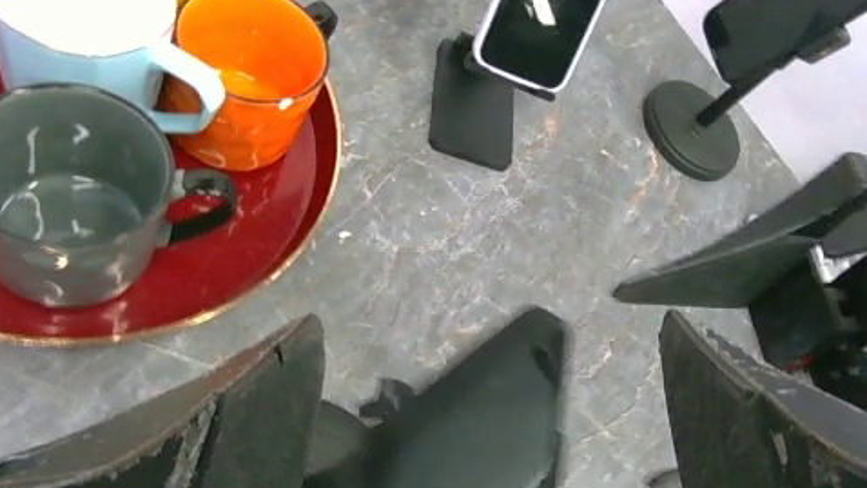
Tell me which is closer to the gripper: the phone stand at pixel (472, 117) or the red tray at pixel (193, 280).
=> The red tray
